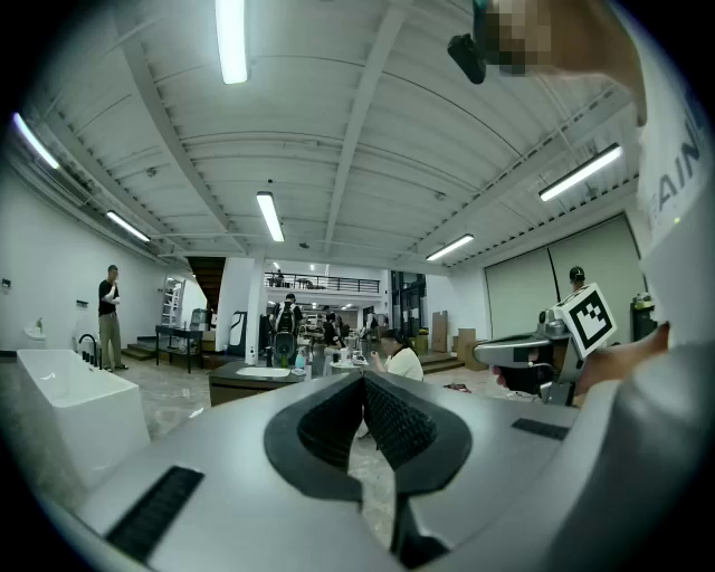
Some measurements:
[INFO] measured depth of the spot at <420, 192>: 201 centimetres.
[INFO] the dark vanity cabinet compared to the spot at <411, 148>, nearer: The dark vanity cabinet.
[INFO] estimated depth of the spot at <349, 164>: 145 centimetres.
